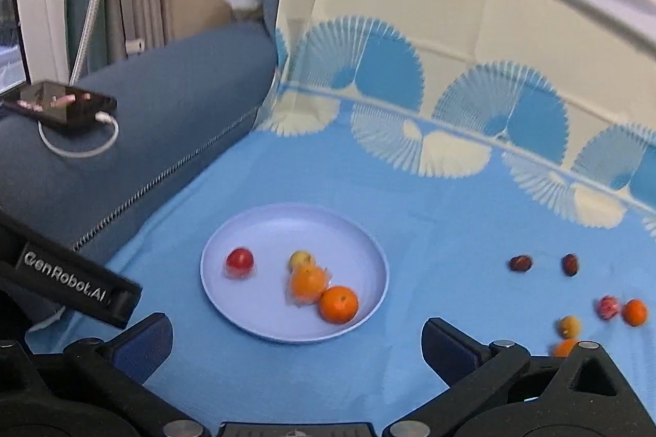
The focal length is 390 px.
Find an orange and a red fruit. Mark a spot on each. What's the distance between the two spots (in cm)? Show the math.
Orange: at (339, 302), depth ≈ 36.3 cm
Red fruit: at (239, 260), depth ≈ 39.8 cm
Offset in the image plane ≈ 10.8 cm
Depth offset = 39.8 − 36.3 = 3.5 cm
Straight-line distance = √(offset in the image plane² + depth offset²) = √(10.8² + 3.5²) = 11.4 cm
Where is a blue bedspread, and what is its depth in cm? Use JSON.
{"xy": [448, 234], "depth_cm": 48.9}
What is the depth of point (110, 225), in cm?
41.0
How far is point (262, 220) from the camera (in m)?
0.47
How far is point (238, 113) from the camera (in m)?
0.64
